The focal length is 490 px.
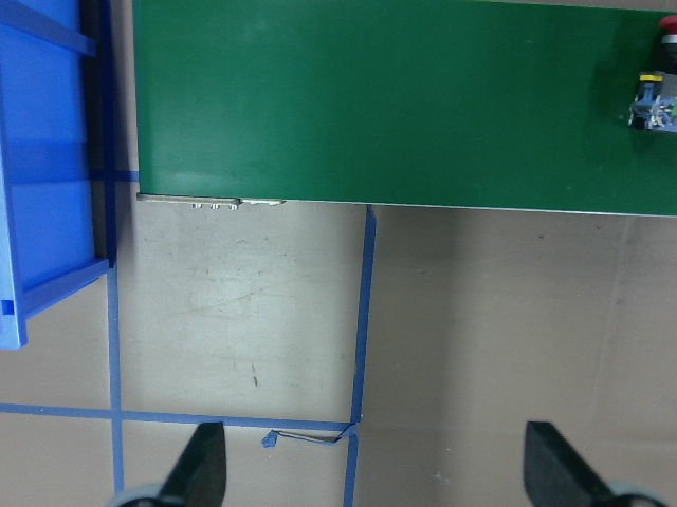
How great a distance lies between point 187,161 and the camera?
1.220 feet

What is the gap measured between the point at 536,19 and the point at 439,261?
213mm

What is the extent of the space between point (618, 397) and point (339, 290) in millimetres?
303

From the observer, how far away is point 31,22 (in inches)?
12.98

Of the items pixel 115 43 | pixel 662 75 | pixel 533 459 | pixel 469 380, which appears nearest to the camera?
pixel 533 459

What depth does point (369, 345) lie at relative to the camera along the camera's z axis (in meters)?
0.479

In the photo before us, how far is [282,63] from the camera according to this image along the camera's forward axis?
14.15 inches

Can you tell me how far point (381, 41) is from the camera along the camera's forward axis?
0.357 m

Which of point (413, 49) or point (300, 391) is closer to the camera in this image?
point (413, 49)

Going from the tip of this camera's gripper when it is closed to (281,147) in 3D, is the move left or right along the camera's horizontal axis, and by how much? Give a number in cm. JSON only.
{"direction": "left", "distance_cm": 5.7}

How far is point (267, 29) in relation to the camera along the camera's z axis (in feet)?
1.163

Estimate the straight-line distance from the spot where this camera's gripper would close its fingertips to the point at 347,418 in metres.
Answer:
0.351

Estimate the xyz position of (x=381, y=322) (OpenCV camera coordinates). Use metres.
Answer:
(0.039, 0.065, 0.474)

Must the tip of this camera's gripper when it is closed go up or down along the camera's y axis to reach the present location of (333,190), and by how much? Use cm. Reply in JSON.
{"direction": "up", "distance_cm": 10.7}

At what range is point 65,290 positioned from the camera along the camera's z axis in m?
0.386

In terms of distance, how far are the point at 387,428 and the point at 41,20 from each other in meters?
0.454

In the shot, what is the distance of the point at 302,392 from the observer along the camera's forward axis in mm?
488

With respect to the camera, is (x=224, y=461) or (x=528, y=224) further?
(x=528, y=224)

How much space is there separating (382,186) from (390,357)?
18.6 centimetres

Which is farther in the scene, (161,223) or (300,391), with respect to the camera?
(300,391)

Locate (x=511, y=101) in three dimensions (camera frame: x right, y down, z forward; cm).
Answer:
(12.7, -11.5, 36.7)

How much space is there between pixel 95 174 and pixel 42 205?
82 millimetres

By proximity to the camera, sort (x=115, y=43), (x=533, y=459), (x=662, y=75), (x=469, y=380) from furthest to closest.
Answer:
1. (x=469, y=380)
2. (x=115, y=43)
3. (x=662, y=75)
4. (x=533, y=459)

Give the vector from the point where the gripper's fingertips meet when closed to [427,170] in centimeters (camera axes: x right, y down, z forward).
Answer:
(5.4, -12.3, 21.5)

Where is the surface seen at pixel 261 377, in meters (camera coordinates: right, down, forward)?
(-0.079, 0.121, 0.485)

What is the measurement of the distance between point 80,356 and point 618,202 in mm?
501

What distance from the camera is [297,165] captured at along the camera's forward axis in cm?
37.3
